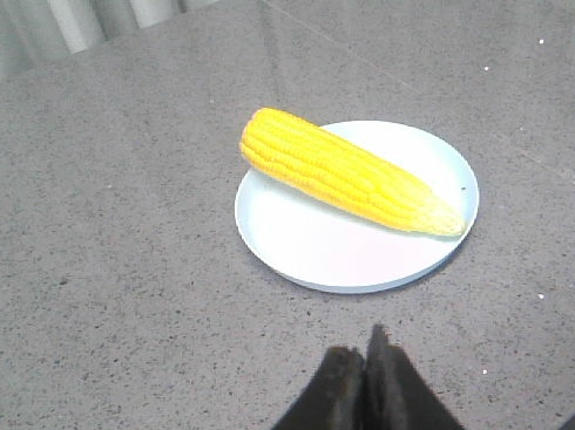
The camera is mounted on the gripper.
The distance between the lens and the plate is 418 mm.
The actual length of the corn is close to 180 mm.
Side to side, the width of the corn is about 45 mm.
